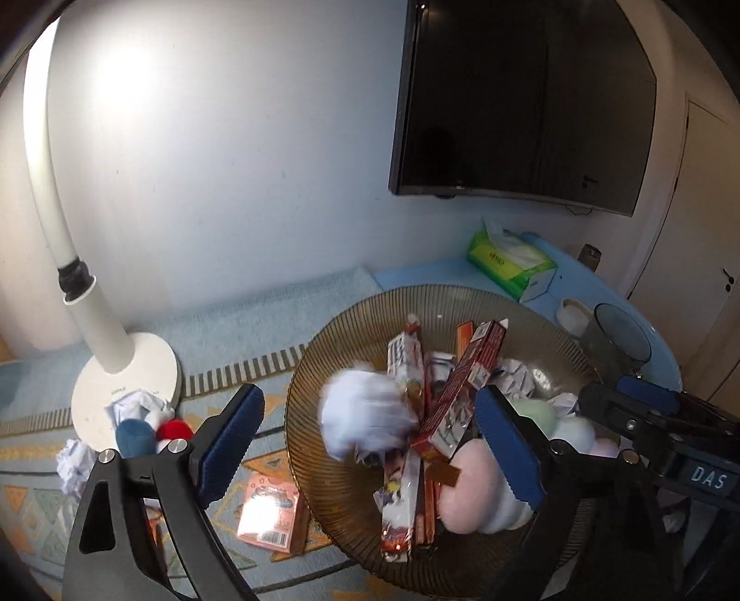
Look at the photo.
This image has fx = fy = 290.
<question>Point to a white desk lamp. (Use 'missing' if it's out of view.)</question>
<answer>column 125, row 370</answer>
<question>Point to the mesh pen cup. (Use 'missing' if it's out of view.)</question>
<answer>missing</answer>
